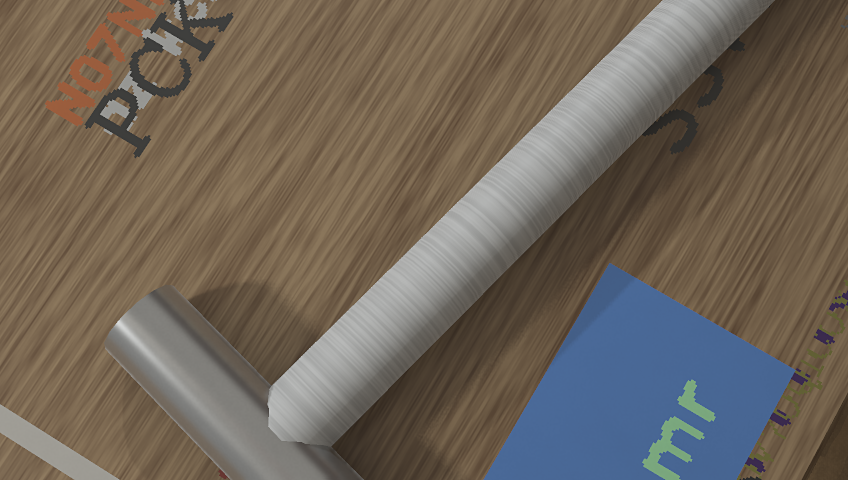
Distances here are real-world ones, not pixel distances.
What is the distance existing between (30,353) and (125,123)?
0.254 feet

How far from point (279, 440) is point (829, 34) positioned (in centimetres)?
21.6

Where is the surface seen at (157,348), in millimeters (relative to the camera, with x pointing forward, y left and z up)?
(365, 76, -31)

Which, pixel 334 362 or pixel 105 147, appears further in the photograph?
pixel 105 147

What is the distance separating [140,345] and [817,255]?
0.206m

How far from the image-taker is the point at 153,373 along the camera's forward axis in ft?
1.199

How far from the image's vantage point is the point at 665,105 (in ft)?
1.277

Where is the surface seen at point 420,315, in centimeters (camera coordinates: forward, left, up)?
(36.8, 0.1, -2.2)

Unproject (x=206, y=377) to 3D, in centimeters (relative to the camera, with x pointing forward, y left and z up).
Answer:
(36.3, 6.1, -3.9)

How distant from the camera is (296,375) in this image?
14.43 inches

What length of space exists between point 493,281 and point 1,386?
0.152 meters

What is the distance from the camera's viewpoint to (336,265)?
39.6 cm

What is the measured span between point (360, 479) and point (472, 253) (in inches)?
2.84

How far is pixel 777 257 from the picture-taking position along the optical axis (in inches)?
15.59

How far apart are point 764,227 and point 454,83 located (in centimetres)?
10.7

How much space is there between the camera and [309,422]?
0.362 meters

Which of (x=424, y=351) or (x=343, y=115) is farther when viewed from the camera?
(x=343, y=115)

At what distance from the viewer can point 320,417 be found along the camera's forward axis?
1.190 ft

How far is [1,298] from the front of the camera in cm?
39.5

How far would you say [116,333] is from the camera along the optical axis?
36.8 centimetres
